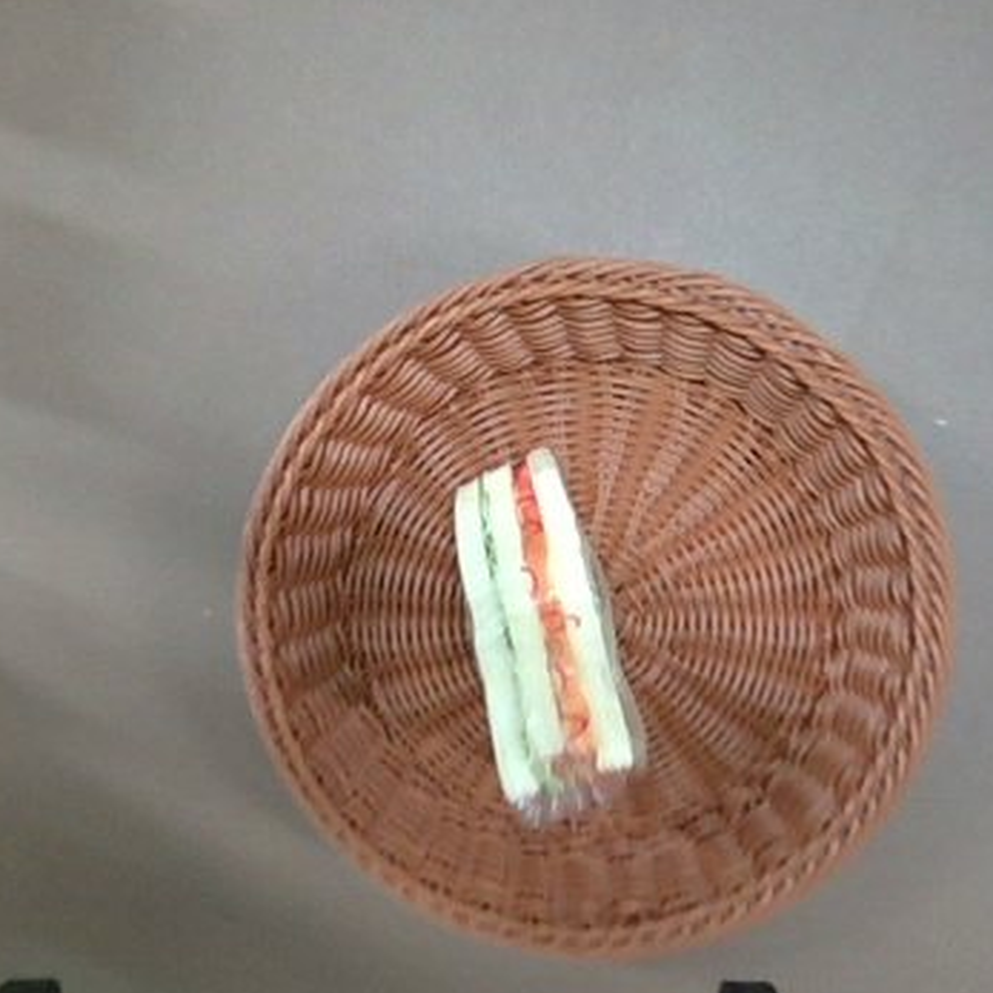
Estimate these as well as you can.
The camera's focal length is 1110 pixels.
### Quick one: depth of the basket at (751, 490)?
The basket at (751, 490) is at a depth of 47.5 cm.

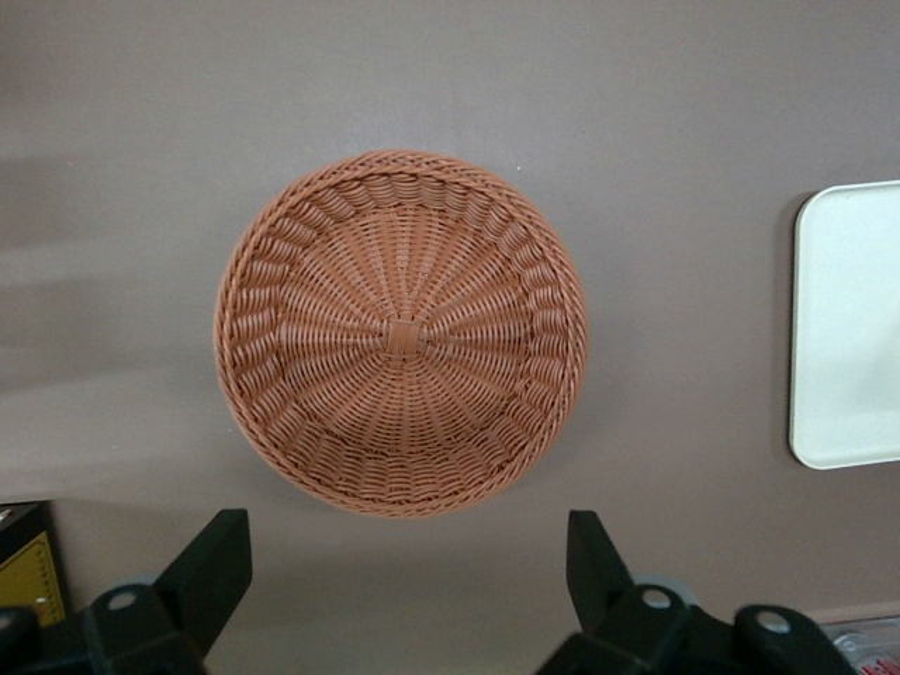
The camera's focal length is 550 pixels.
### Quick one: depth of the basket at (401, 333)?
The basket at (401, 333) is at a depth of 46.3 cm.

